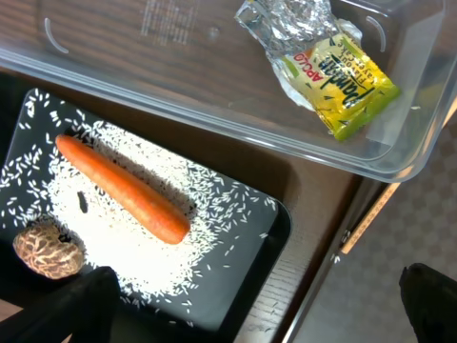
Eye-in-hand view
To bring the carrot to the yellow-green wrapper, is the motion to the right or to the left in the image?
right
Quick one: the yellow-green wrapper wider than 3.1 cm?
yes
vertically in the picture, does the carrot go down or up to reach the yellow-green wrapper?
up
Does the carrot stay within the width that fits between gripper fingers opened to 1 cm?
no
